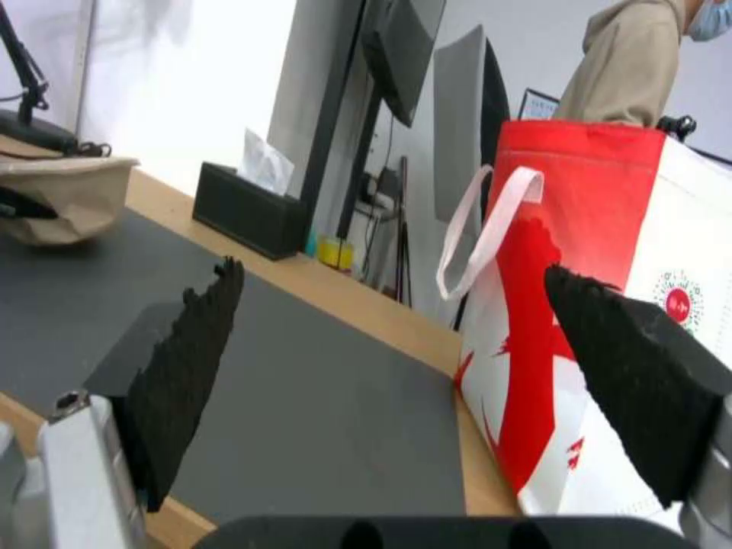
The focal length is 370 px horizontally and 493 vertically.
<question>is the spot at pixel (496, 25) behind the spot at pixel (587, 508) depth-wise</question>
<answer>Yes</answer>
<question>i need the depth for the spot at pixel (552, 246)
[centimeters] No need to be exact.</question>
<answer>33</answer>
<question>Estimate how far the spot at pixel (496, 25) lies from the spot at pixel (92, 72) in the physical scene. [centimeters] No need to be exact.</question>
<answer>268</answer>
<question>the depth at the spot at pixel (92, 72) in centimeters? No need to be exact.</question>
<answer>97</answer>
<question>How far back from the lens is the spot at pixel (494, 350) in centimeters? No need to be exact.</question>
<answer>40</answer>
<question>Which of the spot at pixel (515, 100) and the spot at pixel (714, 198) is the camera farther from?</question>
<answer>spot at pixel (515, 100)</answer>
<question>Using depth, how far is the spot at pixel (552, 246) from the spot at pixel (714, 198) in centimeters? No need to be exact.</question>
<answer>12</answer>
